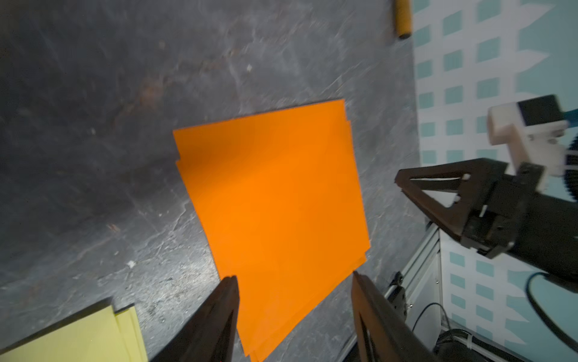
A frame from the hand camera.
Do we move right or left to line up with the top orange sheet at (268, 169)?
Pretty sure it's left.
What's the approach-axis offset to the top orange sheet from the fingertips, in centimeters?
11.0 cm along the approach axis.
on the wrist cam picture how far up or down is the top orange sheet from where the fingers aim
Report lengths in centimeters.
Just 0.8 cm up.
